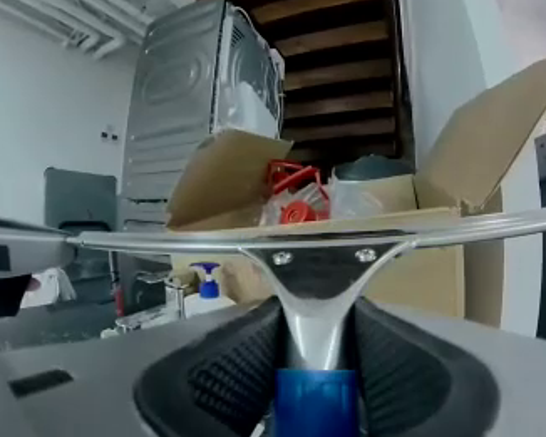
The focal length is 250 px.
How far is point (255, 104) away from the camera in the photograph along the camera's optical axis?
92.5cm

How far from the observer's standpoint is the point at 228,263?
0.425 meters

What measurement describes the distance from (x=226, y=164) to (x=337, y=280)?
1.636ft

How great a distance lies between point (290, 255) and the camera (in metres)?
0.123

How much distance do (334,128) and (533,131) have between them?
2109 mm

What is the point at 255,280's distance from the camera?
40.1 centimetres

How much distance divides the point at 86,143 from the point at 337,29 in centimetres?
234.4

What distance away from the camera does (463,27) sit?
1.411 ft

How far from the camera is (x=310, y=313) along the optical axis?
9.5cm

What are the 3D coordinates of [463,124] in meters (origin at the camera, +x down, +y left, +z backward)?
(-0.207, -0.436, -0.450)

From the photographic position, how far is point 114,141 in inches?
90.46

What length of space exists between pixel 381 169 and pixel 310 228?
3.113ft

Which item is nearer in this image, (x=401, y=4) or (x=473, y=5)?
(x=473, y=5)

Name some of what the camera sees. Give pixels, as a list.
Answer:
- blade (449, 226)

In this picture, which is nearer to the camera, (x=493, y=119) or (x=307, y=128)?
(x=493, y=119)

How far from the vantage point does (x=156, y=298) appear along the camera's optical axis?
90.1cm

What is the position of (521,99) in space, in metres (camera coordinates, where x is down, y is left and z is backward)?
(-0.156, -0.346, -0.222)

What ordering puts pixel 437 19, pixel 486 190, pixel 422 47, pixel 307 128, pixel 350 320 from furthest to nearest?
pixel 307 128 → pixel 422 47 → pixel 437 19 → pixel 486 190 → pixel 350 320
